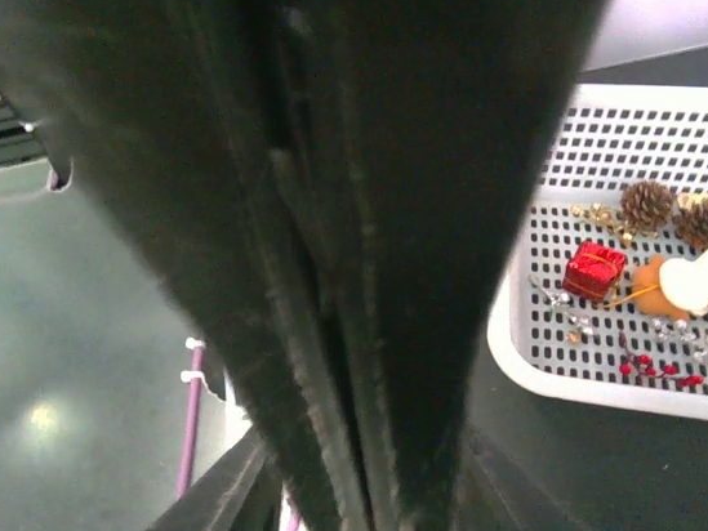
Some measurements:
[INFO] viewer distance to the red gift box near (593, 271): 40.2 centimeters
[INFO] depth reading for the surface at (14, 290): 48.6 centimeters
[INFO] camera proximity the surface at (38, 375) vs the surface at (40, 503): the surface at (40, 503)
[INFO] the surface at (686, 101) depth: 40.8 centimeters
